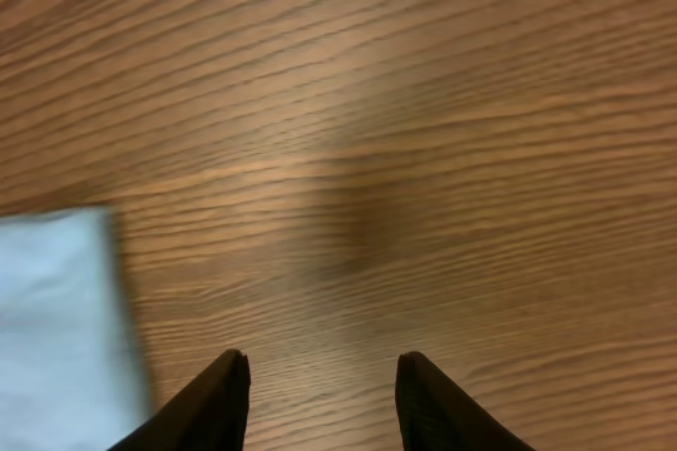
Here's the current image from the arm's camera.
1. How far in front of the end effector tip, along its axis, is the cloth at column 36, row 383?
Close to 0.138 metres.
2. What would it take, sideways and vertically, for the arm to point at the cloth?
Shift it 0.201 metres to the left and 0.149 metres down.
